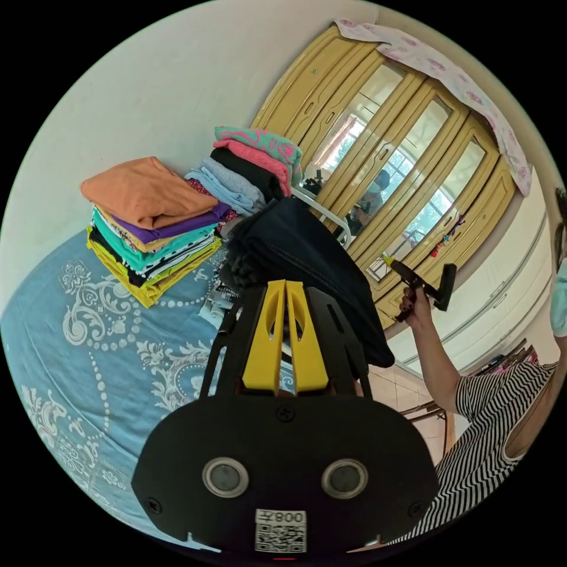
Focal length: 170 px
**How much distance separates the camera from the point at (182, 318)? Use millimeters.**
Approx. 464 millimeters.

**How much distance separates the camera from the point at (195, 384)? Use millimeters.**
Approx. 363 millimeters.

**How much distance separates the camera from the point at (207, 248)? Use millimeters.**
Approx. 652 millimeters.

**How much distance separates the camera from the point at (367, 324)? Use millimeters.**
Approx. 408 millimeters.

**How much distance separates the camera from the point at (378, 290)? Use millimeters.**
Approx. 1692 millimeters.

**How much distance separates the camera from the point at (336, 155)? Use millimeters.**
Approx. 1031 millimeters.

